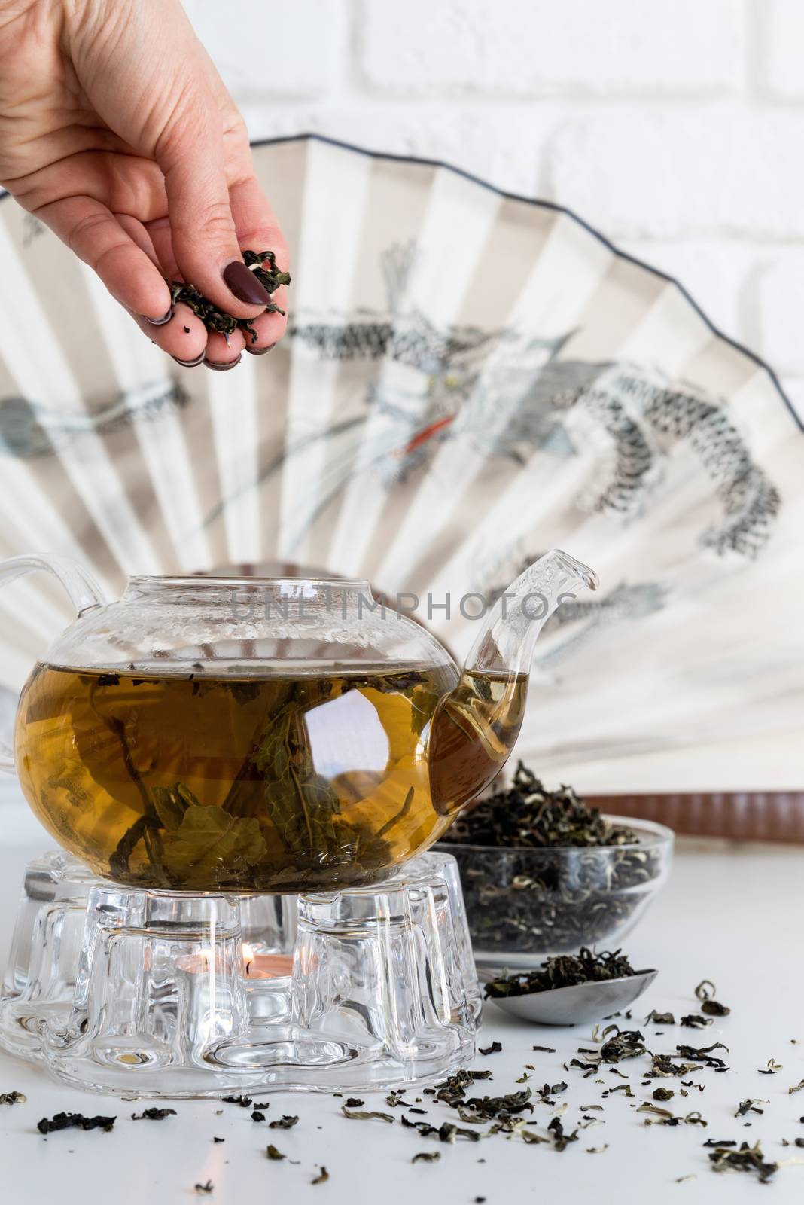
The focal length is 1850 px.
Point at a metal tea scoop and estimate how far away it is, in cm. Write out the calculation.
Location: (572, 999)
Edges: (492, 1002), (651, 982)
Size in pixels = sqrt((651 - 492)**2 + (1002 - 982)**2) = 160 px
Physical size ~ 4.7 cm
Depth = focal length * physical size / size in pixels = 1850 * 4.7 / 160 = 54.3 cm
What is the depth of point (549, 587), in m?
0.532
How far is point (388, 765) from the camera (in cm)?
51.0
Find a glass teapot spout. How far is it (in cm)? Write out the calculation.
Location: (496, 684)
Edges: (438, 809), (558, 551)
Size in pixels = sqrt((558 - 438)**2 + (809 - 551)**2) = 285 px
Physical size ~ 8.1 cm
Depth = focal length * physical size / size in pixels = 1850 * 8.1 / 285 = 52.6 cm
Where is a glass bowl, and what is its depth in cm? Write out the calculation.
Location: (560, 893)
Edges: (468, 917), (668, 867)
Size in pixels = sqrt((668 - 468)**2 + (917 - 867)**2) = 206 px
Physical size ~ 6.6 cm
Depth = focal length * physical size / size in pixels = 1850 * 6.6 / 206 = 59.3 cm
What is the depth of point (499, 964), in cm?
60.0
